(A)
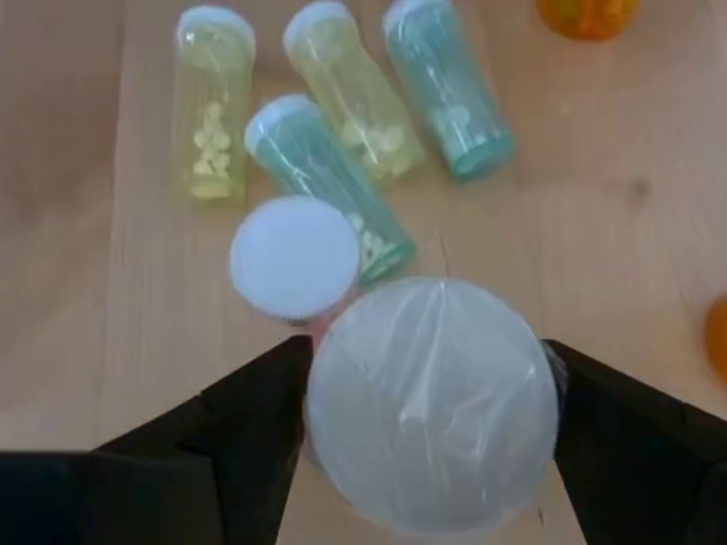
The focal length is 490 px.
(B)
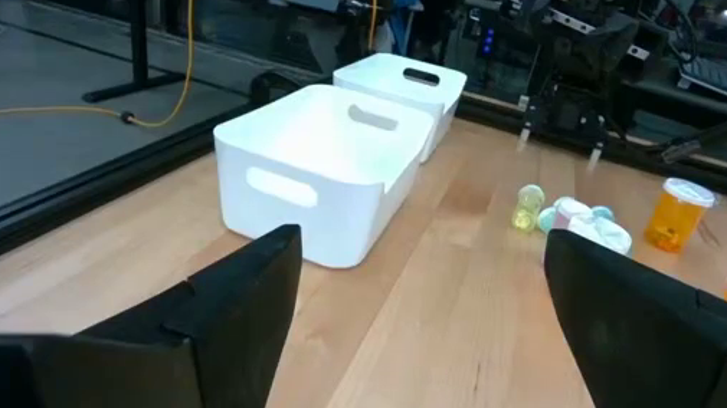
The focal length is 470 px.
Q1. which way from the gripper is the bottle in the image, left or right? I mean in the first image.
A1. left

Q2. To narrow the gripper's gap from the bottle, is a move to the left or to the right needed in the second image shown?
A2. right

